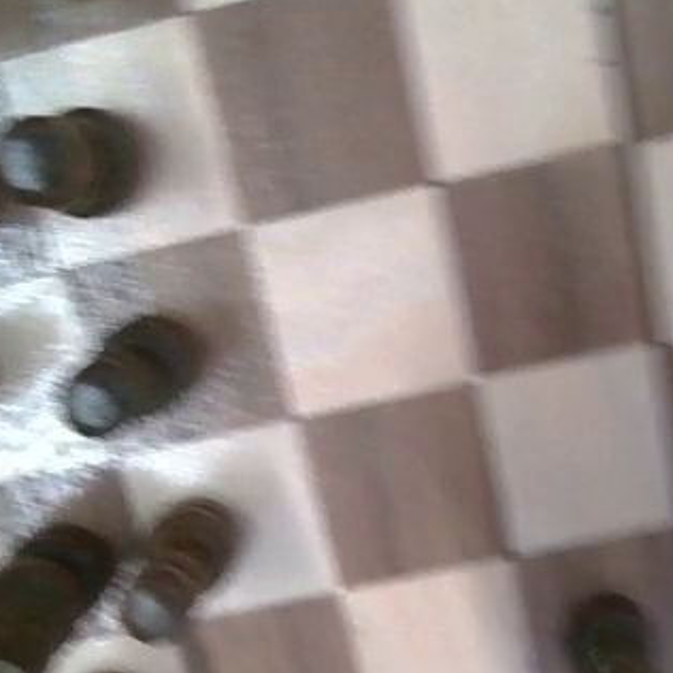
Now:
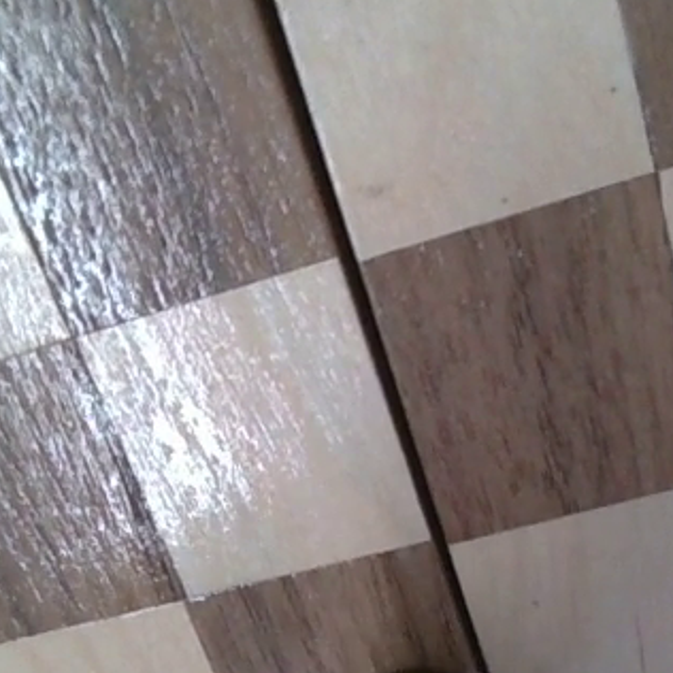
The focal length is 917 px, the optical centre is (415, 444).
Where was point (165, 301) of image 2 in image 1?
[539, 361]
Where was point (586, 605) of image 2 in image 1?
out of view
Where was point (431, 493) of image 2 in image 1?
out of view
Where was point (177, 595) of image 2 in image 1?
[506, 552]
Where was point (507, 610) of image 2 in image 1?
out of view
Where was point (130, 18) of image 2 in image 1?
[557, 195]
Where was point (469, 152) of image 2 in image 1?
out of view
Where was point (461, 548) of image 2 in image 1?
out of view
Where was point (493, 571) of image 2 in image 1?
out of view
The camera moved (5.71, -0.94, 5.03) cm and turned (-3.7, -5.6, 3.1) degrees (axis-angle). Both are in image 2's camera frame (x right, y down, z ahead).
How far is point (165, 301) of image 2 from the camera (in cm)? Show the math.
Same point in image 1: (539, 361)
Lens distortion: small
Without the rotation = (539, 361) rotated by (3.7, 5.6, -3.1) degrees = (627, 290)
Disparity in x = 627 - 165 = 462 px
Pixels from centre = 627 - 415 = 212 px
Depth = (focal length * move right - pixels from centre * move ahead) / disparity = (917 * 5.71 - 212 * 5.03) / 462 = (5236.07 - 1066.36) / 462 = 4169.71 / 462 = 9.0 cm
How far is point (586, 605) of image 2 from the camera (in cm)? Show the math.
Same point in image 1: out of view, so can't triangulate
Depth by eye: about 9.8 cm
